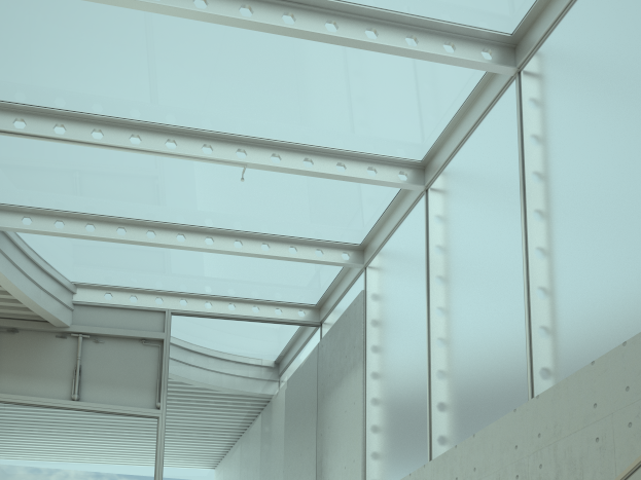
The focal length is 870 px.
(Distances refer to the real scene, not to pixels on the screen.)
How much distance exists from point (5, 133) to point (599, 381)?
508 cm

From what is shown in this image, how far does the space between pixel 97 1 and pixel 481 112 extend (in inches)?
119

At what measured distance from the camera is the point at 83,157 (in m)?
8.34

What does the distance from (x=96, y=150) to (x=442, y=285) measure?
10.7ft

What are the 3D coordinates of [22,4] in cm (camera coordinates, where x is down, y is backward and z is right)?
(-150, -666, -201)

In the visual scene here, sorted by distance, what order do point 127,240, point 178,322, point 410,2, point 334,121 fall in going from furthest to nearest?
1. point 178,322
2. point 127,240
3. point 334,121
4. point 410,2

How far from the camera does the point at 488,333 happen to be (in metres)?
6.70

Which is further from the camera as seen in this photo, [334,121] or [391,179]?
[391,179]

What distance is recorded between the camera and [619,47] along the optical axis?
5.76 metres

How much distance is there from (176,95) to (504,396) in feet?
11.6

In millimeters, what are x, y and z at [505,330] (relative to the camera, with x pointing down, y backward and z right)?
(638, -6428, 1346)

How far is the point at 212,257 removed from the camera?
401 inches

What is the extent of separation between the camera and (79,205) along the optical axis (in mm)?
9070

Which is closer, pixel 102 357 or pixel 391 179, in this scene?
pixel 391 179

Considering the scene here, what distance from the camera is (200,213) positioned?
9286 mm

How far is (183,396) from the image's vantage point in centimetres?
1047

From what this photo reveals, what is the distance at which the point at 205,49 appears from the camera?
712 centimetres

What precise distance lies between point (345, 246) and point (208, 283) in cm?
185

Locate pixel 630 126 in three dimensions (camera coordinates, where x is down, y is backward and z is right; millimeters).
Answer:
(-624, -5447, 1797)

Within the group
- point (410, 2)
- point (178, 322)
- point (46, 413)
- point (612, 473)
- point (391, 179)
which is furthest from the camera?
point (178, 322)

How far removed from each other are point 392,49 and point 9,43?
2.74 meters

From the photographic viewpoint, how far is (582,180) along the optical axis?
584 centimetres

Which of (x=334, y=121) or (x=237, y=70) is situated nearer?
(x=237, y=70)
